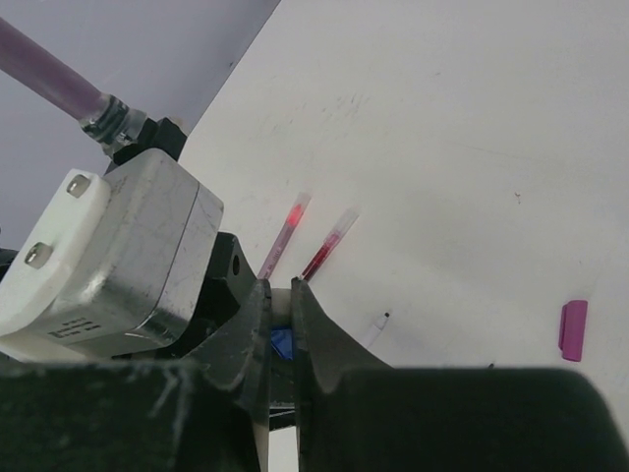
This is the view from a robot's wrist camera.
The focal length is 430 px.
Tell me how far into the scene the surface at 503,239 sits, measured from the camera. [mm]

355

Check if the surface at 104,409 is closer to camera than the surface at 378,155. (yes/no)

yes

Does the surface at 245,342 fall at a range of less than 71 mm from the camera? (yes/no)

no

How far do you reckon the surface at 503,239 is from the surface at 525,82 (mm)?

161

Depth reading at the surface at 333,236 (mm)?

434

